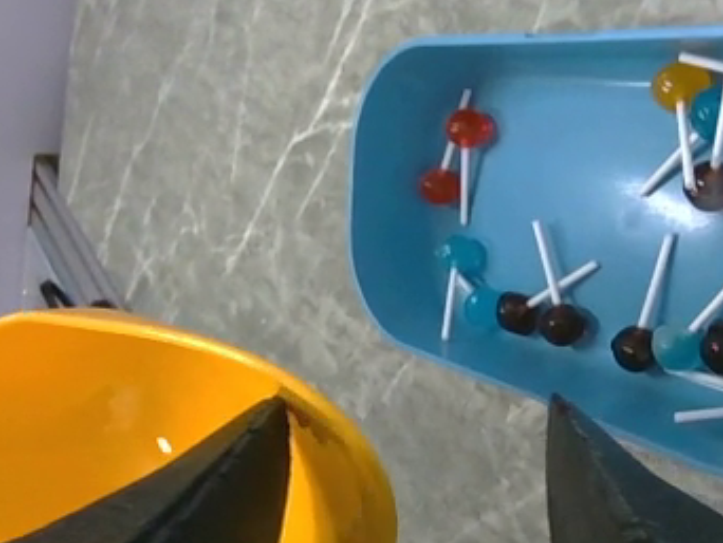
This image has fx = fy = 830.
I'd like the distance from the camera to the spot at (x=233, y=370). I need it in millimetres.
157 millimetres.
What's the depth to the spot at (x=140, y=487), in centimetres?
Somewhere near 10.3 centimetres.
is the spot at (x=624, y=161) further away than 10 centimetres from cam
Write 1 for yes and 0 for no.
1
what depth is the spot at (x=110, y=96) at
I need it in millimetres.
It's 621 millimetres away.
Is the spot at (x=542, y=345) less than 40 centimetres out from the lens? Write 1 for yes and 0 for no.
1
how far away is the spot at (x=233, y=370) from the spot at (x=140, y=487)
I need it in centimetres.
Around 5.5 centimetres, point to point.
